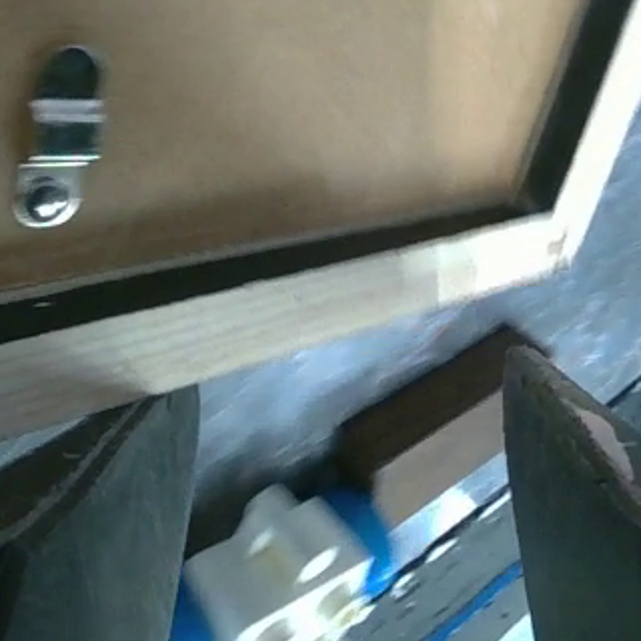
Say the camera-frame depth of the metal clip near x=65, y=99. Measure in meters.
about 0.110 m

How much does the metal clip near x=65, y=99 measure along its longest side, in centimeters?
about 2.5 cm

